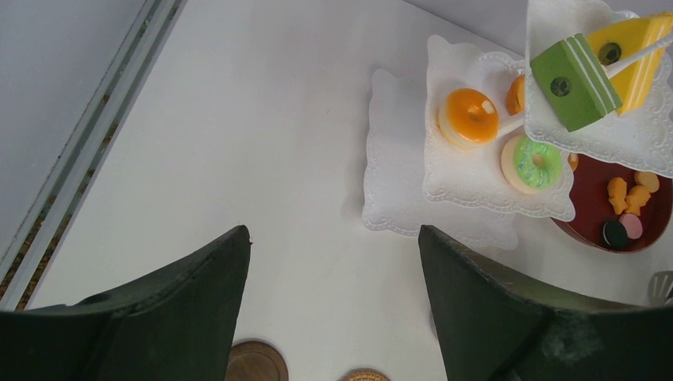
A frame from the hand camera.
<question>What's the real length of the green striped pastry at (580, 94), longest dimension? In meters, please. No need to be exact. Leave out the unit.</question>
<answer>0.06</answer>
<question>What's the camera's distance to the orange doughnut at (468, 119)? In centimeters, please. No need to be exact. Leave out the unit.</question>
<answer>36</answer>
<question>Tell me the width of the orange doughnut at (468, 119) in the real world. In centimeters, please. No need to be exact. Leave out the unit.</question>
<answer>7</answer>
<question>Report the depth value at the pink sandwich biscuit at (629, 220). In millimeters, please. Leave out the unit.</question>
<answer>585</answer>
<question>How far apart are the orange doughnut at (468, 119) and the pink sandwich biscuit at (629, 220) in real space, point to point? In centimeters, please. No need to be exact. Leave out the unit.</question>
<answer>45</answer>
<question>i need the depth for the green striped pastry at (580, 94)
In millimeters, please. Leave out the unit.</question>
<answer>247</answer>
